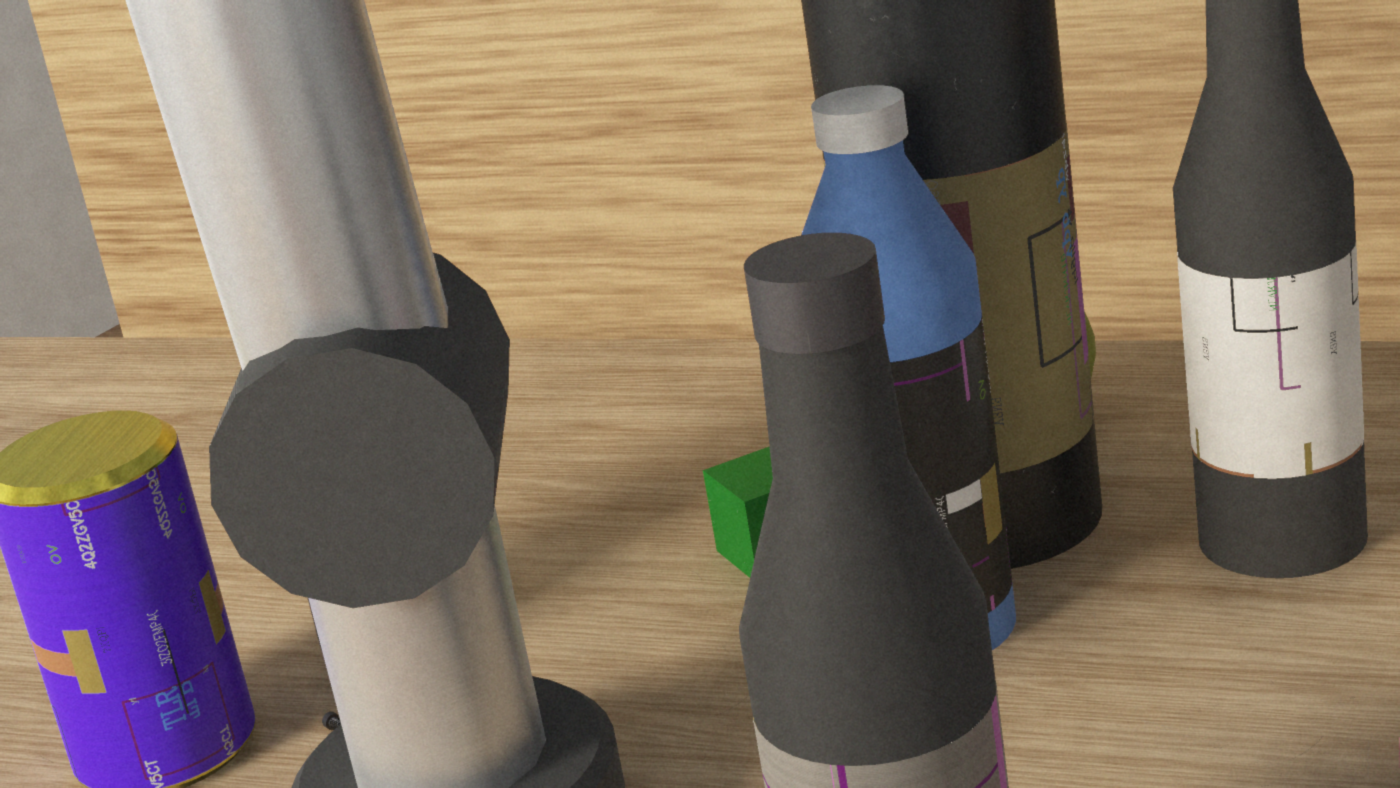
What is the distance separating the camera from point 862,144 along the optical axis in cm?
71.0

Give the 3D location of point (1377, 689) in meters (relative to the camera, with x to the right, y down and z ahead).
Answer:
(0.218, 0.095, 0.717)

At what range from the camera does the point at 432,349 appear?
618 millimetres

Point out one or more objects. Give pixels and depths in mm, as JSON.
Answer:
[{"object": "bottle", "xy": [854, 554], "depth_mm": 508}]

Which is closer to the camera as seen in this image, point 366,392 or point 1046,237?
point 366,392

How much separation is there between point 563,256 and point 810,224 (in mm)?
606

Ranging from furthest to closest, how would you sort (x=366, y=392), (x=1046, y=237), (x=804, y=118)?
(x=804, y=118) > (x=1046, y=237) > (x=366, y=392)

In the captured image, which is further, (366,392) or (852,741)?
(366,392)

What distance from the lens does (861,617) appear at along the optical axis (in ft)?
1.67

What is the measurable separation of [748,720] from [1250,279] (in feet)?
0.74

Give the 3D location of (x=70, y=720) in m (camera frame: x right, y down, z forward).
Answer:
(-0.216, 0.112, 0.765)

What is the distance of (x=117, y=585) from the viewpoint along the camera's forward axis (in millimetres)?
739

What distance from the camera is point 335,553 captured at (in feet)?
2.05

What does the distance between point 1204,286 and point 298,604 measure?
1.236ft

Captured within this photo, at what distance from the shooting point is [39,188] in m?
3.41

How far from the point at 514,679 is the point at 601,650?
0.14 meters

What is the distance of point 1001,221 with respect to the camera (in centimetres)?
77.2

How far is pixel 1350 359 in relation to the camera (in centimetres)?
76.5
